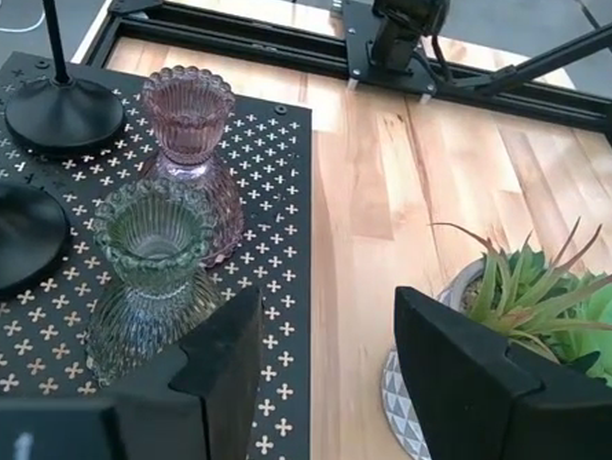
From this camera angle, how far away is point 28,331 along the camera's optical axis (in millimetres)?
199

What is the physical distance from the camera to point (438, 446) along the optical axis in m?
0.08

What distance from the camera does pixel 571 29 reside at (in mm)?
3130

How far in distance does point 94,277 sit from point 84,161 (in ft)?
0.27

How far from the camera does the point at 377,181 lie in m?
0.52

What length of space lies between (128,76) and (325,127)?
27.9 cm

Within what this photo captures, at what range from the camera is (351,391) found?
1.179ft

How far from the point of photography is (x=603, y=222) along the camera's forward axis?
57.1 centimetres

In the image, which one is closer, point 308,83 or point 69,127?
point 69,127

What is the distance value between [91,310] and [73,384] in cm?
3.6

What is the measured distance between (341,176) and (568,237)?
11.13 inches

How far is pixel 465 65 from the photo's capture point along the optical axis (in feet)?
2.28

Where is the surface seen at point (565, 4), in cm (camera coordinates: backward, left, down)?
(-339.7, -195.2, -169.1)

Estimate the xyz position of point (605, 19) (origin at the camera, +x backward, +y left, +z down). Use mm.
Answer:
(-3177, -2101, -1471)

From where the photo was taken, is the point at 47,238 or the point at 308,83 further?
the point at 308,83

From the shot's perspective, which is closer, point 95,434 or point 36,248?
point 95,434

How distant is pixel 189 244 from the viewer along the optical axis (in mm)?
147

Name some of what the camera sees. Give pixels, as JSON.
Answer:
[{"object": "greenish glass cup", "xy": [143, 258]}]
